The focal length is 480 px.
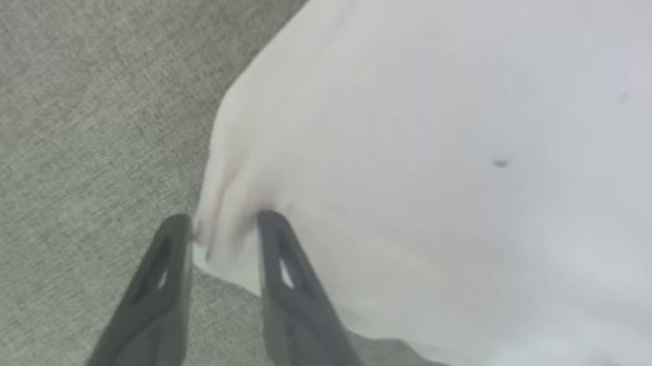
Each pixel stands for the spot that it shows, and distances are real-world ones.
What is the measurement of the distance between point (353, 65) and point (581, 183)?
0.175 feet

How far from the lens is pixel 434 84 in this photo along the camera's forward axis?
0.345 feet

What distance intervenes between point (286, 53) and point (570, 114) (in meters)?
0.060

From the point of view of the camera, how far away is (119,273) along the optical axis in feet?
0.397

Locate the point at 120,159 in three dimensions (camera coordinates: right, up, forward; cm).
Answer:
(-5.2, 0.6, 11.6)

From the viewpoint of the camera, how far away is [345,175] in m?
0.107

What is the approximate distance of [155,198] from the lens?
0.117 meters

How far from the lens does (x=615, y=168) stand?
108 mm

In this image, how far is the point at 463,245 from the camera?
110 mm

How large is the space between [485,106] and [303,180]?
0.133 feet

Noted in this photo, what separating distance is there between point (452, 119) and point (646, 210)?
0.044 metres

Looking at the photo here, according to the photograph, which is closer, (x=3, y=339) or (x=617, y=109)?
(x=617, y=109)

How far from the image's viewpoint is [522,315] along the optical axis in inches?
4.39

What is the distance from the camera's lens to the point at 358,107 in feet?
0.345

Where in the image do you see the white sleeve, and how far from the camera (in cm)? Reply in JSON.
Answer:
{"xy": [487, 149], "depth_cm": 10.7}

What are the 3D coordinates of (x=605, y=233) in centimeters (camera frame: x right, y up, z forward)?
(5.7, -1.0, 10.8)
